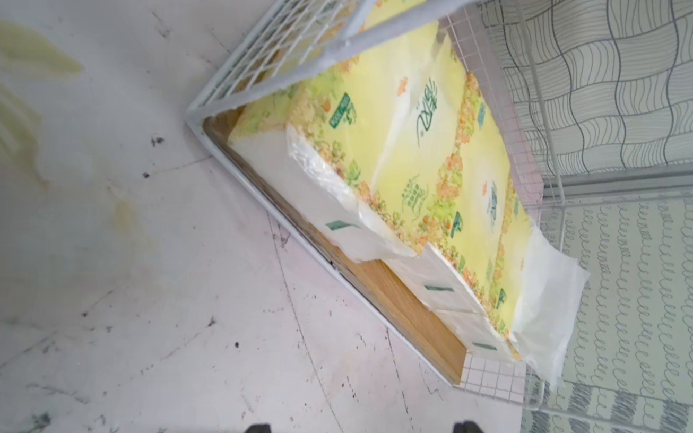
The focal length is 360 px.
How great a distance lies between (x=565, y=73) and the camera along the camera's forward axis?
1.631ft

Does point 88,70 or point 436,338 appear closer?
point 88,70

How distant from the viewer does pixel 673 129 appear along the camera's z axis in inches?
20.51

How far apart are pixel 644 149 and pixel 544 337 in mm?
467

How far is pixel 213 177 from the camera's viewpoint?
0.162 meters

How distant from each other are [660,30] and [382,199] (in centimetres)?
47.5

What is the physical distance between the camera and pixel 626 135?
0.556 meters

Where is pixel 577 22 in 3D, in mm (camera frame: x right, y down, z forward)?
(281, -219, 436)

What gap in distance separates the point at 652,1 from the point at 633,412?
504 millimetres

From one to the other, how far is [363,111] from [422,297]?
146 mm

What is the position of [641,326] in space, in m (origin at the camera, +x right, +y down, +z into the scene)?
(0.462, 0.162, 0.527)

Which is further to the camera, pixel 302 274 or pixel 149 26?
pixel 302 274

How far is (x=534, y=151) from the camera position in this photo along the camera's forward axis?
2.007 feet

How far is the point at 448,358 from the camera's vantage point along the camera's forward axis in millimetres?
297

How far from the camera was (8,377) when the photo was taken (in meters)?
0.109

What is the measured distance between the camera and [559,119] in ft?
1.862

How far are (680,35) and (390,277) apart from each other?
465 millimetres

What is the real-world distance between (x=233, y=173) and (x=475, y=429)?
0.132 m

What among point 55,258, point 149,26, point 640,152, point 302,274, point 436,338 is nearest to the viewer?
point 55,258

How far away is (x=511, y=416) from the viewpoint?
46.5 centimetres

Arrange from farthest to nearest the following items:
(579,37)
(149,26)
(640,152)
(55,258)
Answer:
(640,152) → (579,37) → (149,26) → (55,258)

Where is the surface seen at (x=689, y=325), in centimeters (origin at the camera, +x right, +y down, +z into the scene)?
(50.6, 15.1, 49.2)
